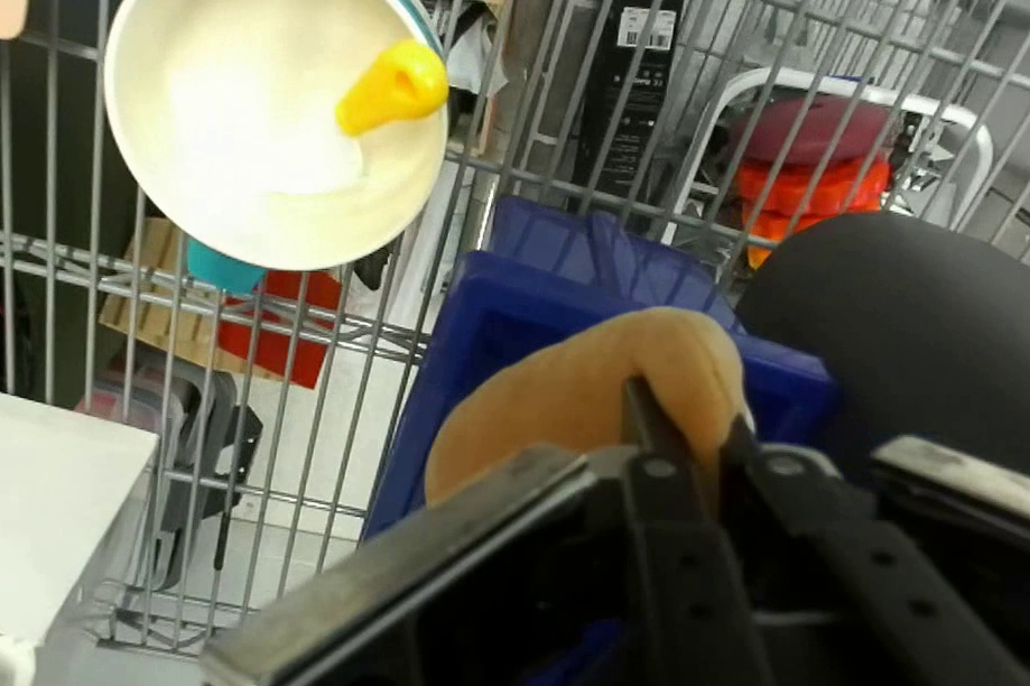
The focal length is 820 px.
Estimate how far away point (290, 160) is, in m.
0.346
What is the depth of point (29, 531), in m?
0.382
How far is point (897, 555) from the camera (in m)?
0.098
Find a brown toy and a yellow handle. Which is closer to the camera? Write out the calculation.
Brown toy: at (546, 404), depth: about 17.8 cm
Yellow handle: at (401, 87), depth: about 28.5 cm
Depths: 17.8 < 28.5
Closer to the camera: brown toy
